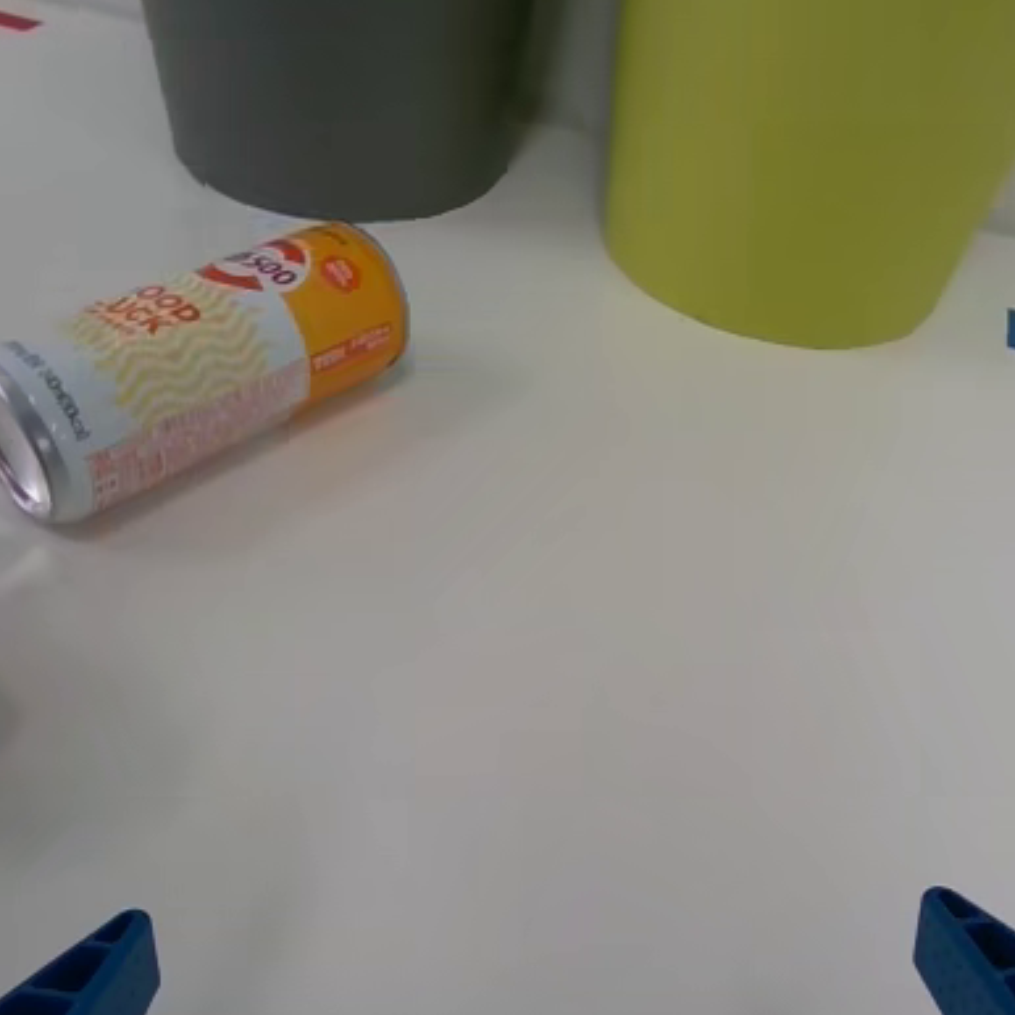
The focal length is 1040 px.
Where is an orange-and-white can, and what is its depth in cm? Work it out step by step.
Position in the image: (188, 361)
Edges: (153, 284), (225, 450)
Apparent size = √((225 - 153)² + (450 - 284)²) = 181 px
True size ≈ 5.3 cm
Distance from the camera = focal length · true size / apparent size = 1040 · 5.3 / 181 = 30.5 cm
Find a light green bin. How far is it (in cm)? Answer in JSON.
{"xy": [871, 35], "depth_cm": 33.7}
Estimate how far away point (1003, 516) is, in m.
0.368
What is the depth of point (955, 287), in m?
0.484
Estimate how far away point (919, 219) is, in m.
0.391
